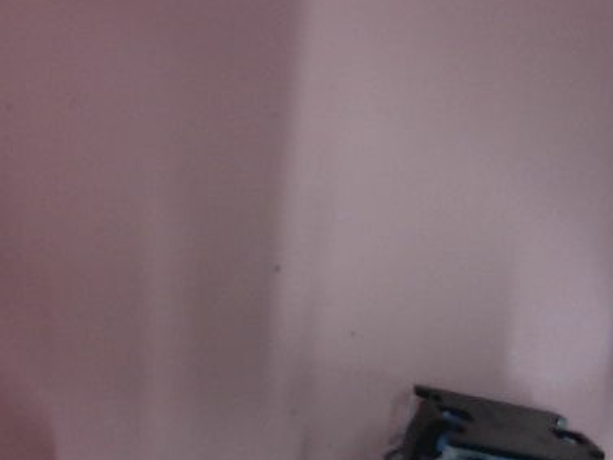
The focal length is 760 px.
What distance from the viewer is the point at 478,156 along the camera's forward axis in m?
0.146

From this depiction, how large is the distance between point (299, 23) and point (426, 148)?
3.3cm

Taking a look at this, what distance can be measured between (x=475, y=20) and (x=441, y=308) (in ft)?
0.178

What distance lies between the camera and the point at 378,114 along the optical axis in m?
0.145

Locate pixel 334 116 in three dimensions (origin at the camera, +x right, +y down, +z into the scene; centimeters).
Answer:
(0.5, -2.1, 14.4)

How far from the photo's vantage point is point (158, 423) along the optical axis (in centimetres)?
15.2

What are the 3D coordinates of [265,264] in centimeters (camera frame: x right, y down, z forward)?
(-0.8, 0.7, 14.8)

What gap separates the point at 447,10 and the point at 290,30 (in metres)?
0.029

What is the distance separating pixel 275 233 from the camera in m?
0.147

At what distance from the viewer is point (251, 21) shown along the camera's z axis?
142mm

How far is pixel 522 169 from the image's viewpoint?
0.146 m

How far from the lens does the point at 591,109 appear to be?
0.145 metres

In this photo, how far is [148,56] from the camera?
14.3 centimetres

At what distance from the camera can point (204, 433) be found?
153 millimetres

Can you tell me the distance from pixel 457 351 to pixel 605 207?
1.56 inches

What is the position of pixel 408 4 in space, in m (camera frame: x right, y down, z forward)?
(0.019, -0.041, 0.142)

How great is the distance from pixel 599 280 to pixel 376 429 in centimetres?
5.3

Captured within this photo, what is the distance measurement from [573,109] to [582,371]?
0.052m
